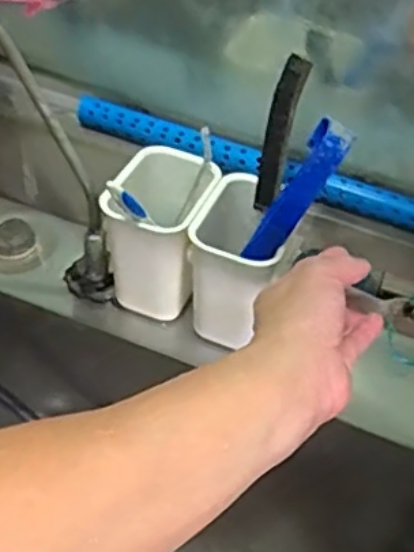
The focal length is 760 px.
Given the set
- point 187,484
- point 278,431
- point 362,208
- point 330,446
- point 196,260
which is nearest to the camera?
point 187,484

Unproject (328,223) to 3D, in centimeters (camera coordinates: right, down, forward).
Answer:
(10.4, -4.5, 64.3)

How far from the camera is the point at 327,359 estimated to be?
387 mm

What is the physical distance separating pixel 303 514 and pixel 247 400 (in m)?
0.56

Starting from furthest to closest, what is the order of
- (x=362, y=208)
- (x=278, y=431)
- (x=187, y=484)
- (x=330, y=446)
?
1. (x=330, y=446)
2. (x=362, y=208)
3. (x=278, y=431)
4. (x=187, y=484)

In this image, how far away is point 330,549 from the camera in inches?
34.10

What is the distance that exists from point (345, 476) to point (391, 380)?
0.986 ft

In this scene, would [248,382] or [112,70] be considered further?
[112,70]

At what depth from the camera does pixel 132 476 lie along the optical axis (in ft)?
1.04

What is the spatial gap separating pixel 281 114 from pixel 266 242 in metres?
0.11

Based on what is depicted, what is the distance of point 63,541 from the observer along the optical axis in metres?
0.30

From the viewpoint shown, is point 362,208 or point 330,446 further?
point 330,446

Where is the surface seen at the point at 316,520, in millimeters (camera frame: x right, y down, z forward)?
(123, 271, 872)

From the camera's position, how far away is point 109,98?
71.3cm

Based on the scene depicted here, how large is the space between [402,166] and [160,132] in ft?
0.70

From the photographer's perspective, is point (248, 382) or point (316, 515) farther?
point (316, 515)

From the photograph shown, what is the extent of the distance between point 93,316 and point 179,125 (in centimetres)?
18.1

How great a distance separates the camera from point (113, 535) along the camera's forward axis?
1.028 ft

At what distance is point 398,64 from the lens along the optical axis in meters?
0.56

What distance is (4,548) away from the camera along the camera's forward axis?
29.1 centimetres

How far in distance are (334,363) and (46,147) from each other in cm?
45.5

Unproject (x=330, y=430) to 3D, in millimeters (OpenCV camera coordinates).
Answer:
(136, 168, 847)

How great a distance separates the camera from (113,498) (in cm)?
30.9
